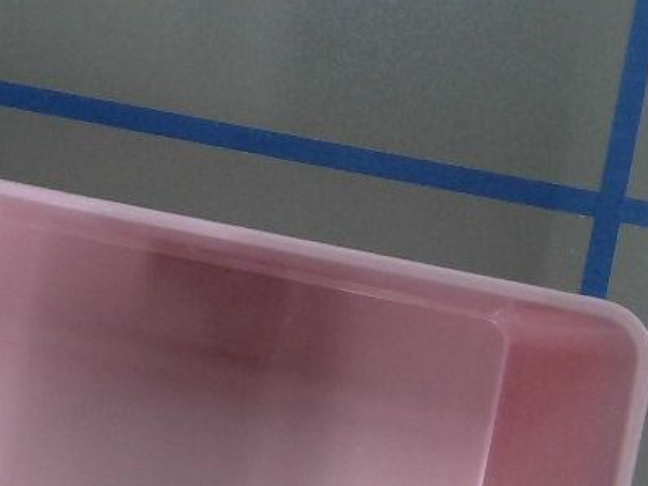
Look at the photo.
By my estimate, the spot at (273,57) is 310 mm from the camera.
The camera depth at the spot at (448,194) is 309 mm.
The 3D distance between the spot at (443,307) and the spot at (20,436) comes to 178 mm.
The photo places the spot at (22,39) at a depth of 308 mm.
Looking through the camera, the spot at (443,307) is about 303 mm away.
